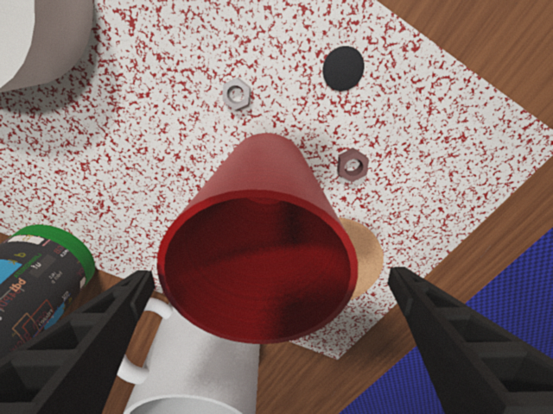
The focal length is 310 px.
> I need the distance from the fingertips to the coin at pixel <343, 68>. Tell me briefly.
About 13.8 cm from the coin at pixel <343, 68>.
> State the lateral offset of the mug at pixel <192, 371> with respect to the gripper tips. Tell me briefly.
Something like 5.3 cm to the left.
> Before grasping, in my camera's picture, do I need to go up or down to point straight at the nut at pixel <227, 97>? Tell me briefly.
Head up to aim at the nut at pixel <227, 97>.
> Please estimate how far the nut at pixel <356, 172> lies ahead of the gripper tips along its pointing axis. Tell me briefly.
The nut at pixel <356, 172> is 11.2 cm ahead.
